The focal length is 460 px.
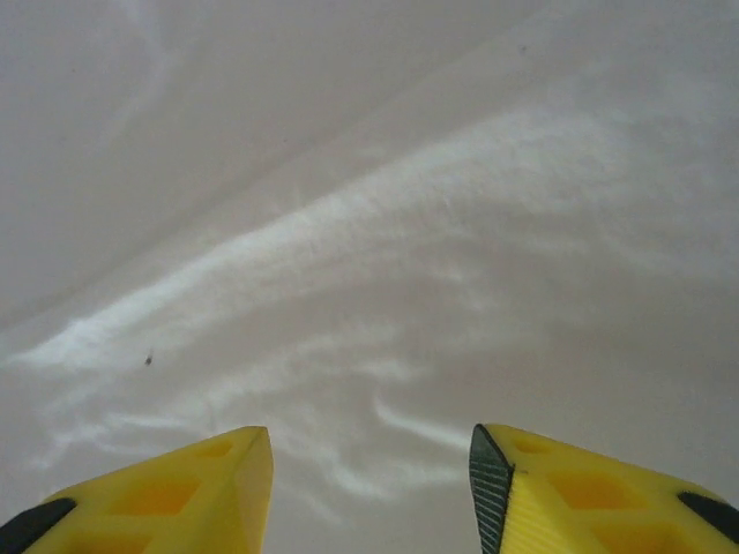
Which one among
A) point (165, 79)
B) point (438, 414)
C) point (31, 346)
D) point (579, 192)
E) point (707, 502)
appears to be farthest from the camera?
point (31, 346)

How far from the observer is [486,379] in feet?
0.41

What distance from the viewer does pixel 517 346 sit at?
121mm

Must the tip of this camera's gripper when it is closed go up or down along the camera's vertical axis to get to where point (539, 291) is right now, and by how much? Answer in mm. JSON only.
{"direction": "up", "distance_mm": 32}

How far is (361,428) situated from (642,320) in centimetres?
8.8

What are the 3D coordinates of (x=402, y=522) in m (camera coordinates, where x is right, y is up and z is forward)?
(0.013, -0.080, 0.147)

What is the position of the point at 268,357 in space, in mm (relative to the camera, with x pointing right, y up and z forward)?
(-34, -28, 162)

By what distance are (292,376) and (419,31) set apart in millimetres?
114

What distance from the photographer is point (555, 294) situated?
0.11m

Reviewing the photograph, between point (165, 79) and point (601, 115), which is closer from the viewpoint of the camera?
point (601, 115)

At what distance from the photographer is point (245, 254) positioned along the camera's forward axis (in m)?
0.16

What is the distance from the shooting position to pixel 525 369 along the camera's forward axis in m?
0.12

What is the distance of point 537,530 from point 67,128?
0.22 meters

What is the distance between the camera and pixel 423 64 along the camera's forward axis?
119 millimetres

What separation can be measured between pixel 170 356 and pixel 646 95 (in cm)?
18.2

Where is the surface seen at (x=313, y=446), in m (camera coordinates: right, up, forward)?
(-0.018, -0.059, 0.159)

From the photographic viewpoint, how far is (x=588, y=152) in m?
0.10

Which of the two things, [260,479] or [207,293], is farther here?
[207,293]

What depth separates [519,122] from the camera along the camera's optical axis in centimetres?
11.1

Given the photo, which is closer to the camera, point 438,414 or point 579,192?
point 579,192

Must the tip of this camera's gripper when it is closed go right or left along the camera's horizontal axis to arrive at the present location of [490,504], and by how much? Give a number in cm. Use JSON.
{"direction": "right", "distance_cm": 2.1}

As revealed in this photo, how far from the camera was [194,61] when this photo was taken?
155mm

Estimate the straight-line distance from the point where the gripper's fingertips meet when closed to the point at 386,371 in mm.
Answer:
48

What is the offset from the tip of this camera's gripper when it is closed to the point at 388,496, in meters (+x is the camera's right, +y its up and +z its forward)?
(0.007, -0.037, 0.055)

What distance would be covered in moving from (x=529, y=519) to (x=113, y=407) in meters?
0.21

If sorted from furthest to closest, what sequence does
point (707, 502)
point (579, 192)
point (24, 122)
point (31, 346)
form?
point (31, 346) > point (24, 122) > point (579, 192) > point (707, 502)

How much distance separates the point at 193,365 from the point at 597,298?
0.15 metres
